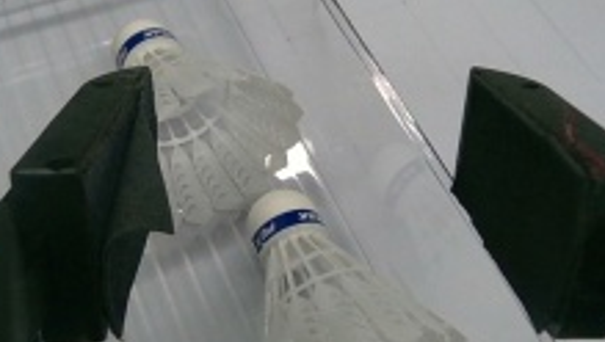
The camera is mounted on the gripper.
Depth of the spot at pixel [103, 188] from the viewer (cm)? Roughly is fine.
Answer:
8 cm
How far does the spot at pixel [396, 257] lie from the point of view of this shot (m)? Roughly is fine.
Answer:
0.23 m
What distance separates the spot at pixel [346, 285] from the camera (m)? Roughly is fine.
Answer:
0.17 m
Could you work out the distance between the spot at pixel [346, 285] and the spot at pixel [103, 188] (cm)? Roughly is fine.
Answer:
10 cm
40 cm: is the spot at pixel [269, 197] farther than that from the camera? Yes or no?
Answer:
No
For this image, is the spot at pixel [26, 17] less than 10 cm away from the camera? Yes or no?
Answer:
No
